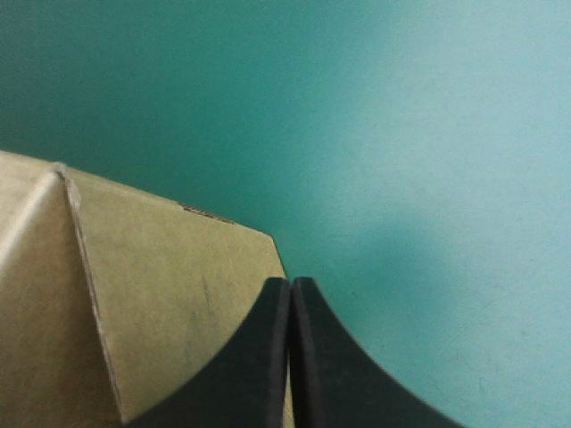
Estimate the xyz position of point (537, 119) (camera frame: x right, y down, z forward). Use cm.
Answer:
(13.8, -4.0, 24.3)

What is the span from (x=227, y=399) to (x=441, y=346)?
0.21 m

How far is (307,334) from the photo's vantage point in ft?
0.29

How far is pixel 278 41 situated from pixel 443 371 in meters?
0.22

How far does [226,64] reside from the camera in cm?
29.3

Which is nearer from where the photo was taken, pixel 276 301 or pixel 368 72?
pixel 276 301

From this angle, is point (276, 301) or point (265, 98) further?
point (265, 98)

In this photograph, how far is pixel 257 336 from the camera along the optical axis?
0.285ft

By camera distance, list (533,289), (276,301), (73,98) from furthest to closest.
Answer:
(73,98) > (533,289) > (276,301)

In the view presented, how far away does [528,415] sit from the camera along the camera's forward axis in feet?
0.77

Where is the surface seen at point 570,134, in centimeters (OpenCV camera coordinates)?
(15.3, -3.2, 23.9)

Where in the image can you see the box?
(152, 302)

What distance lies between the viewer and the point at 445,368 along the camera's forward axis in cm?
24.5

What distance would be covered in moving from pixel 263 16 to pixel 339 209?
13.6cm

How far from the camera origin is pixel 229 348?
8.3cm

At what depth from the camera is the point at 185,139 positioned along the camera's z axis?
0.972 feet

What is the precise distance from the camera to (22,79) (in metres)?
0.33

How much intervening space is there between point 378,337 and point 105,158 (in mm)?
216
